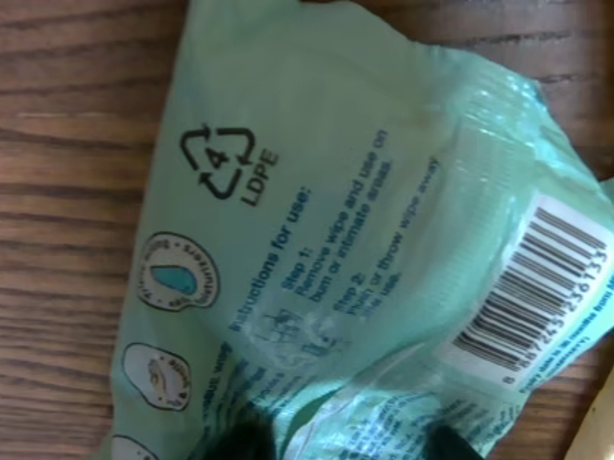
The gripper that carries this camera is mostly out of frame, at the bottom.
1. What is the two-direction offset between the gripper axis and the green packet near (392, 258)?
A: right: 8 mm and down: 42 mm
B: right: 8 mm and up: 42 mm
B
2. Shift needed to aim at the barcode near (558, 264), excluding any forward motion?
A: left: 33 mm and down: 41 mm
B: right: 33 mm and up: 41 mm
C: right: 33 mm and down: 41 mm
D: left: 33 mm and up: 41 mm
B
